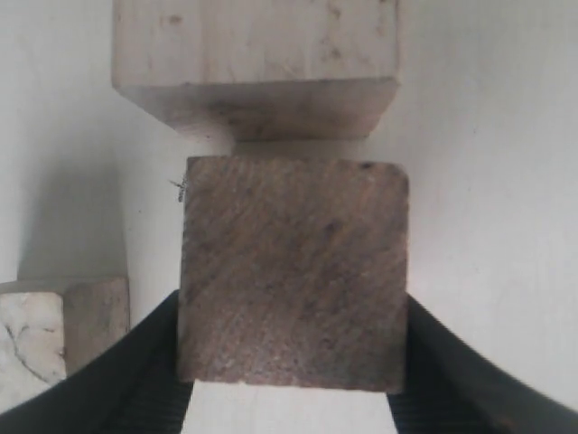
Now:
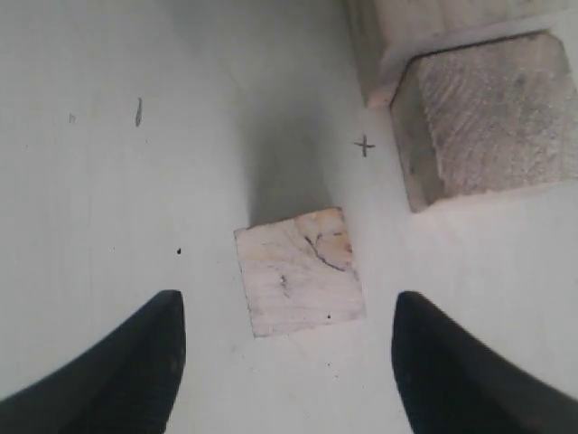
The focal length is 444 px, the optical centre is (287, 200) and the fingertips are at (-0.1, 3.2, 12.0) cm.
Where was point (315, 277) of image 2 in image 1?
[9, 384]
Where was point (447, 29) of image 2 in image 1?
[206, 79]
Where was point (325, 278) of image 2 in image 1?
[22, 388]
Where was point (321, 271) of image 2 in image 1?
[19, 377]
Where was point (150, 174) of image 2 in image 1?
out of view
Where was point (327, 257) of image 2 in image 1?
[29, 359]
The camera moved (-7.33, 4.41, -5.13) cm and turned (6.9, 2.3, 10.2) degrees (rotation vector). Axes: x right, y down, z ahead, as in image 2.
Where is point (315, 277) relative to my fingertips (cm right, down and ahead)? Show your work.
In image 1: (9, 384)
Lens distortion: small
Corrected for the turn = (9, 384) rotated by (-6.9, -2.3, -10.2) degrees = (9, 510)
Disparity in x = 9 − 315 = -306 px
Pixels from centre = 9 − 287 = -278 px
Depth = (focal length × move right − pixels from centre × move ahead) / disparity = (444 × (-7.33) − (-278) × (-5.13)) / (-306) = (-3254.52 − 1426.14) / (-306) = -4680.66 / (-306) = 15.3 cm
Right of the camera = (x − centre x) × depth / focal length = (315 − 287) × 15.3 / 444 = 1.0 cm
Down from the camera = (y − centre y) × depth / focal length = (277 − 200) × 15.3 / 444 = 2.7 cm
Offset = (right, down, depth) − fingertips = (1.0, 2.7, 15.3) − (-0.1, 3.2, 12.0) = (1.1, -0.5, 3.3) cm
Between the fingers? no
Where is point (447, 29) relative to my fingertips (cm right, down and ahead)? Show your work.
In image 1: (206, 79)
Lens distortion: small
Corrected for the turn = (206, 79) rotated by (-6.9, -2.3, -10.2) degrees = (174, 151)
Disparity in x = 174 − 447 = -273 px
Pixels from centre = 174 − 287 = -113 px
Depth = (focal length × move right − pixels from centre × move ahead) / disparity = (444 × (-7.33) − (-113) × (-5.13)) / (-273) = (-3254.52 − 579.69) / (-273) = -3834.21 / (-273) = 14.0 cm
Right of the camera = (x − centre x) × depth / focal length = (447 − 287) × 14.0 / 444 = 5.0 cm
Down from the camera = (y − centre y) × depth / focal length = (29 − 200) × 14.0 / 444 = -5.4 cm
Offset = (right, down, depth) − fingertips = (5.0, -5.4, 14.0) − (-0.1, 3.2, 12.0) = (5.1, -8.6, 2.0) cm
Between the fingers? no
